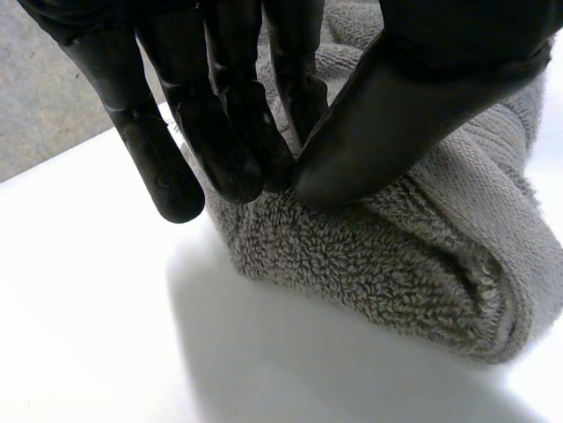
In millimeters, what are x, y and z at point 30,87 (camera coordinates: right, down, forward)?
(-421, -212, 572)

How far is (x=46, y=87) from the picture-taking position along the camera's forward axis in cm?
58.1

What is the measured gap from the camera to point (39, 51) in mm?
559

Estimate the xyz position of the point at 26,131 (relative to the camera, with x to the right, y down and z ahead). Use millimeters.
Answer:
(-442, -143, 591)

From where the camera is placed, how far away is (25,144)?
1.961ft

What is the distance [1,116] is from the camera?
1.870 feet

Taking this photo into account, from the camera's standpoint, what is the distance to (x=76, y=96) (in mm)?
603

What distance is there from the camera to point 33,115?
1.929 ft

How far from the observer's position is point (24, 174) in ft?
1.93

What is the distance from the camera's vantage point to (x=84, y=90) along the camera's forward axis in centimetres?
60.5

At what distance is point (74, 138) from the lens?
0.62m

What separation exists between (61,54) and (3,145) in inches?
7.29

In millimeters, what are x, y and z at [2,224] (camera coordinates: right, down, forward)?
(-286, 10, 350)
